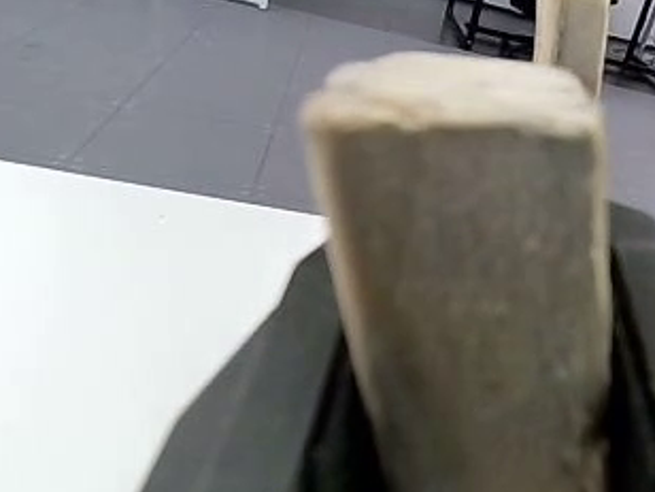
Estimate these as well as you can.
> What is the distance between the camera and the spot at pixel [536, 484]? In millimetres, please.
~66 mm
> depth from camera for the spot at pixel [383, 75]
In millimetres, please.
~62 mm
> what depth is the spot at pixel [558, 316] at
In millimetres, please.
~59 mm
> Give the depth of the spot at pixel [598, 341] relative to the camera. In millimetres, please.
~59 mm
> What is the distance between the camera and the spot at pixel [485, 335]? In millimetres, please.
~61 mm
